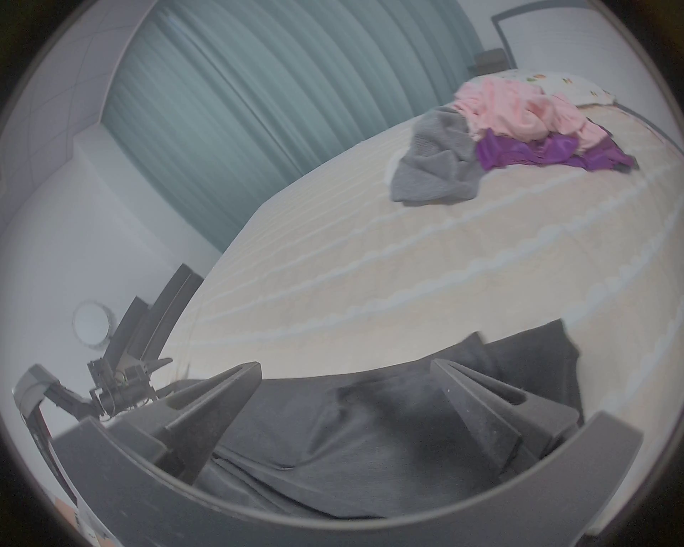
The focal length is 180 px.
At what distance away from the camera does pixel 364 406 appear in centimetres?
11.9

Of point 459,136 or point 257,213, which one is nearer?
point 459,136

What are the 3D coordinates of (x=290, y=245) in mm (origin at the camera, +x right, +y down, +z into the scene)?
(-119, -66, 418)

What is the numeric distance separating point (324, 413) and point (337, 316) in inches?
4.08

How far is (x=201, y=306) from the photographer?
55.1cm

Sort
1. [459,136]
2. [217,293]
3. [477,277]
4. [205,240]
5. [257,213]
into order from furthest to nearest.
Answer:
[205,240] → [257,213] → [217,293] → [459,136] → [477,277]

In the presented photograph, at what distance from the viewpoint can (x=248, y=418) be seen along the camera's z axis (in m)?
0.161

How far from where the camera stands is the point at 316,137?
3.900 ft

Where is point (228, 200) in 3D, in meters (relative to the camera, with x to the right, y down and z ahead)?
(-1.178, -0.764, 1.657)

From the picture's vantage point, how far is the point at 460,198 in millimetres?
212

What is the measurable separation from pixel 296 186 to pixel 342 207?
2.386ft

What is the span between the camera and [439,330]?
138 mm

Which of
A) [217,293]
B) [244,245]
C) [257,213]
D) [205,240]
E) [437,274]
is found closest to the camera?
[437,274]

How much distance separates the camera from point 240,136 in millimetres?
1171

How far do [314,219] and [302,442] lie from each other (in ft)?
1.417

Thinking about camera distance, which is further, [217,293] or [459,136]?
[217,293]

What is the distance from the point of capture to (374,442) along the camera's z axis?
3.89 inches

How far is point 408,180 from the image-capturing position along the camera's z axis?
256 millimetres

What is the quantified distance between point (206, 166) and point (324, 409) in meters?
2.120

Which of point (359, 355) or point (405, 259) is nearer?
point (359, 355)

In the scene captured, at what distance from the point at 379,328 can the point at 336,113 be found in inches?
57.94

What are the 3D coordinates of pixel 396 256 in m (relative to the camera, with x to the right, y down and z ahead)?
(0.067, -0.022, 0.218)

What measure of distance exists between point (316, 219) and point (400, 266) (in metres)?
0.300
